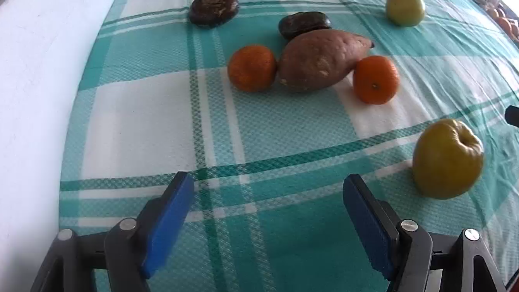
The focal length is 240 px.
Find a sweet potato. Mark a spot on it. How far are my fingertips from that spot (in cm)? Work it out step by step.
Where the fingertips would meet: at (266, 175), depth ≈ 13.1 cm
Sweet potato: at (318, 58), depth ≈ 14.1 cm
Forward = object depth - fingertip depth = 14.1 - 13.1 = 1.0 cm
Right of the fingertips ≈ 3.2 cm
Down from the fingertips ≈ -6.8 cm
Straight-line distance = √(forward² + right² + down²) = √(1.0² + 3.2² + (-6.8)²) = 7.6 cm
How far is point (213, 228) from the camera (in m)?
0.11
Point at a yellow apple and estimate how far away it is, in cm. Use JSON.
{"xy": [449, 154], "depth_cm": 9.9}
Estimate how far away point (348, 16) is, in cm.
23.6
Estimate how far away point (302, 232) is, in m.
0.11
